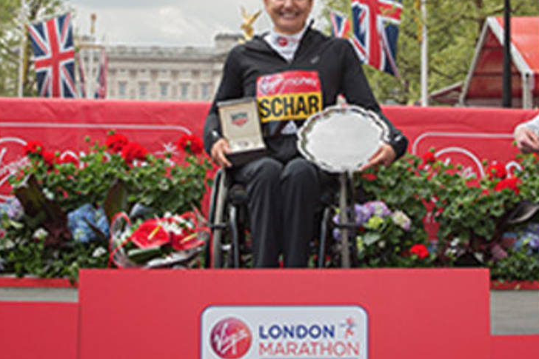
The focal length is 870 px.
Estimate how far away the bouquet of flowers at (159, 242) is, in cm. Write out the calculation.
Endpoints: (109, 241), (207, 239)
Physical size ≈ 31.6 cm
Size in pixels = √((207 − 109)² + (241 − 239)²) = 98 px
Depth = focal length × physical size ÷ size in pixels = 870 × 31.6 ÷ 98 = 280.5 cm
